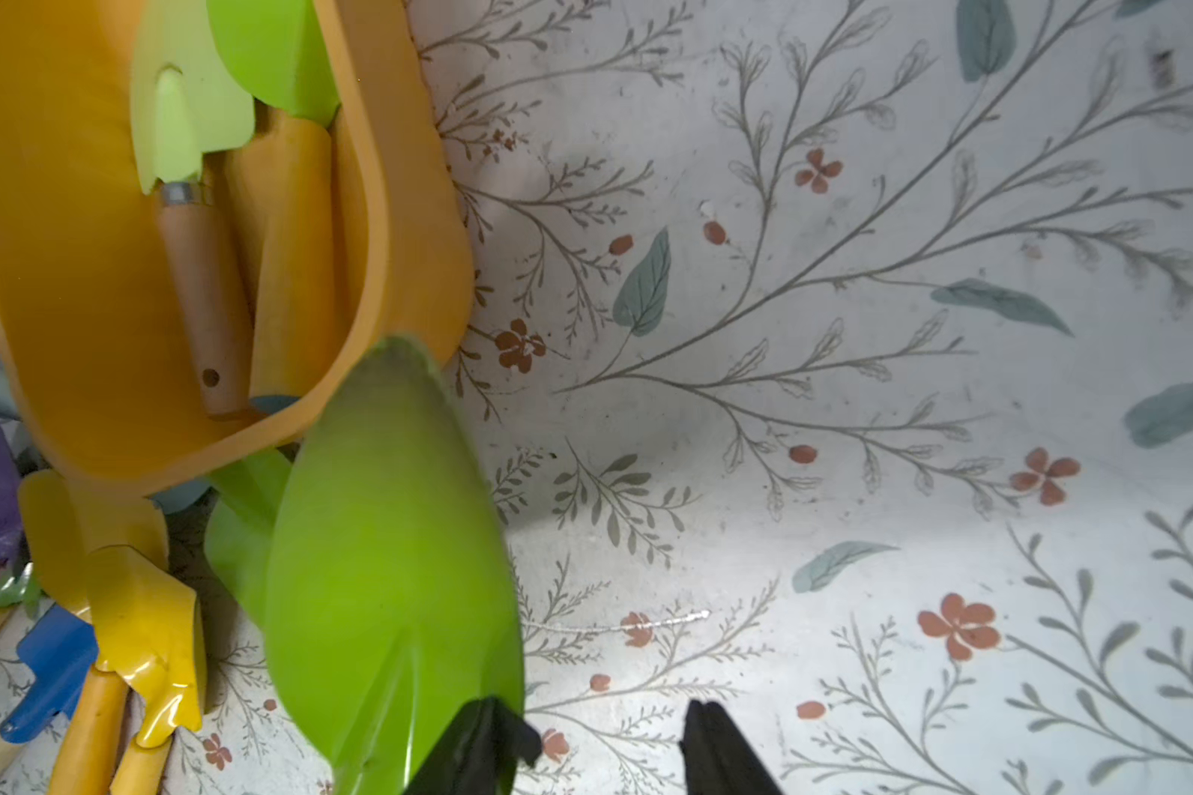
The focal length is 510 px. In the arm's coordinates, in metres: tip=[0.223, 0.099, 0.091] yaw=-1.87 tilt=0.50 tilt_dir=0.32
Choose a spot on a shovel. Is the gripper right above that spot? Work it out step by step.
Shovel: at (58, 647)
Going straight down, the gripper lands at: (676, 580)
Offset right in the picture ≈ -0.338 m
Offset up in the picture ≈ -0.069 m
Picture right, in the arm's axes = (cos(yaw), sin(yaw)) = (cos(-1.87), sin(-1.87)) = (-0.295, -0.956)
Picture up, in the arm's axes = (-sin(yaw), cos(yaw)) = (0.956, -0.295)
Move = offset right × picture right + offset up × picture up = -0.338 × (-0.295, -0.956) + (-0.069) × (0.956, -0.295) = (0.034, 0.343) m
New position = tip + move = (0.223, 0.099) + (0.034, 0.343) = (0.257, 0.442) m
Distance to move = √(0.034² + 0.343²) = 0.345 m
Lined up (within 0.02 m)? 0.345 ≥ 0.02, so no
